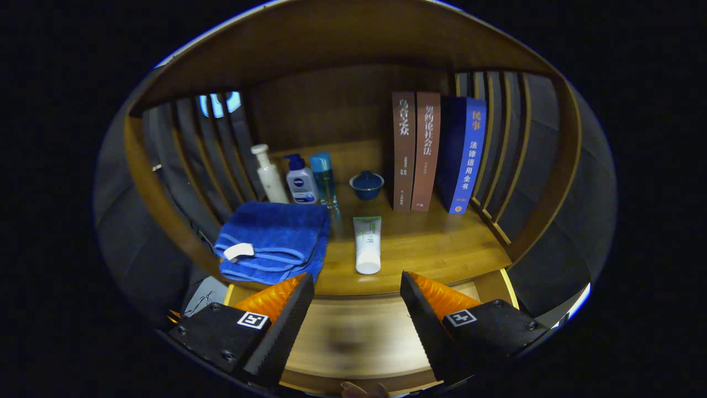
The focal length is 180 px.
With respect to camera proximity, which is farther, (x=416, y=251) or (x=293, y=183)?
(x=293, y=183)

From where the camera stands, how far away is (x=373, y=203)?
0.407 meters

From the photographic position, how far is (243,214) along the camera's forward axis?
0.913 feet

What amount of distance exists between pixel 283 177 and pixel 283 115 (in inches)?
7.63

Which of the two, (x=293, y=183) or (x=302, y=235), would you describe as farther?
(x=293, y=183)

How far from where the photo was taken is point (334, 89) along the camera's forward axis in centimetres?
33.5

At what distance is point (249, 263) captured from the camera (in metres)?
0.224

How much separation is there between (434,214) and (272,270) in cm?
32.5

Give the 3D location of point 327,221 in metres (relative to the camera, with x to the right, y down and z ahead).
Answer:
(-0.057, 0.034, 0.340)

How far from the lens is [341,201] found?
42.4cm

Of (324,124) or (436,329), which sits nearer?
(436,329)

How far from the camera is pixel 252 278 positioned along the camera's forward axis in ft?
0.744

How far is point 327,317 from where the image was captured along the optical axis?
29.6 cm

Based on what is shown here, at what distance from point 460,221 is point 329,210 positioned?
0.935 feet

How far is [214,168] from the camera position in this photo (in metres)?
0.255

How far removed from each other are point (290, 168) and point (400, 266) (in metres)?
0.309

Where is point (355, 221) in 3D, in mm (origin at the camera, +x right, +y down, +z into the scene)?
(-3, 34, 342)

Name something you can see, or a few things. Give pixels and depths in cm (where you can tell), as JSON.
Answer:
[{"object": "white tube", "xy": [368, 245], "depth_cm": 26.3}, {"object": "white pump bottle", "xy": [269, 174], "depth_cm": 34.2}, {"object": "open drawer", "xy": [358, 331], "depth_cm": 26.6}, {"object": "clear blue bottle", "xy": [324, 179]}, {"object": "blue cap", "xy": [295, 161], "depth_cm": 35.4}, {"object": "small blue lidded bowl", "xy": [367, 184], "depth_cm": 38.5}]
